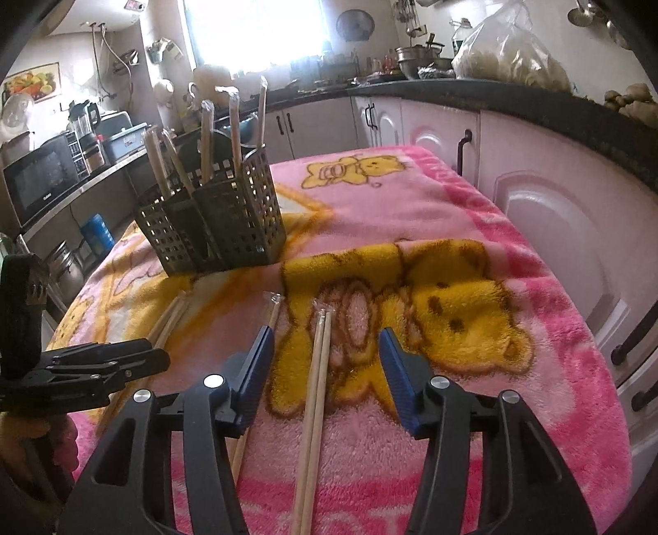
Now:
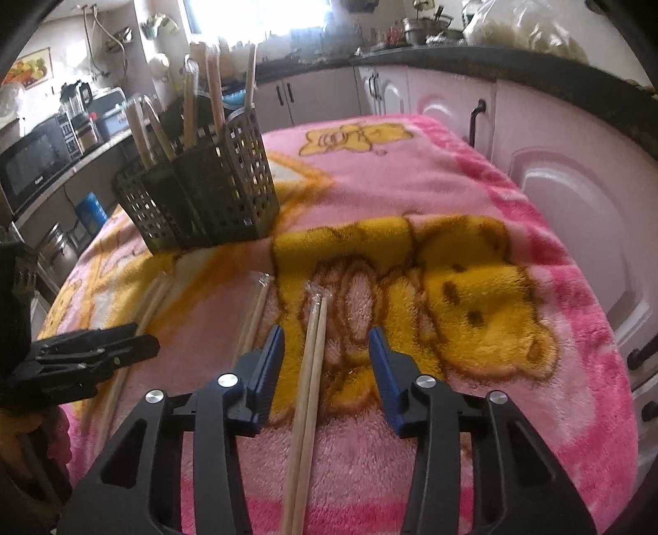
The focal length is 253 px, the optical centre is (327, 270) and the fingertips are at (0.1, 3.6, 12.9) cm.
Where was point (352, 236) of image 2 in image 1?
[351, 261]
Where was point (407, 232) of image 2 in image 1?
[397, 257]
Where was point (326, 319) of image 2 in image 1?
[330, 329]
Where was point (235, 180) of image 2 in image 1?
[249, 212]
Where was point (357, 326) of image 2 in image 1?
[357, 334]
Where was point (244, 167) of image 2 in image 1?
[257, 201]
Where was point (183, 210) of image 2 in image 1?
[199, 237]
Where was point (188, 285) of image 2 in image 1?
[205, 304]
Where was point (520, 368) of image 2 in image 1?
[498, 364]
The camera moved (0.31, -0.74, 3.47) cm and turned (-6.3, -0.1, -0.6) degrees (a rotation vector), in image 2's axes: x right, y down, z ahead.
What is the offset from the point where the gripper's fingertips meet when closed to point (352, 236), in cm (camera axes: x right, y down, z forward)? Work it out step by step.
In image 1: (351, 261)
Lens distortion: small
With the camera's turn undone = (351, 261) rotated by (6.3, 0.1, 0.6) degrees = (352, 233)
Disparity in y = 233 - 236 = -3 px, too small to triangulate
Depth by eye ≈ 19.9 cm
Right of the camera = (x - centre x) · depth / focal length = (352 - 327) · 19.9 / 253 = 2.0 cm
Down from the camera = (y - centre y) · depth / focal length = (236 - 270) · 19.9 / 253 = -2.7 cm
Offset = (right, down, depth) - fingertips = (2.0, -2.7, 19.9) - (0.1, 3.6, 12.9) = (1.9, -6.3, 7.0) cm
Would closing now pinch that exact spot? no
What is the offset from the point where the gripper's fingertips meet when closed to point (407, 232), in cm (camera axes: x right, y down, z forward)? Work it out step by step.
In image 1: (397, 257)
Lens distortion: small
With the camera's turn undone = (397, 257) rotated by (6.3, 0.1, 0.6) degrees = (399, 230)
Disparity in x = 399 - 407 = -8 px, too small to triangulate
Depth by eye ≈ 18.9 cm
Right of the camera ≈ 6.2 cm
Down from the camera ≈ -3.0 cm
Offset = (right, down, depth) - fingertips = (6.2, -3.0, 18.9) - (0.1, 3.6, 12.9) = (6.1, -6.6, 6.0) cm
Would closing now pinch that exact spot? no
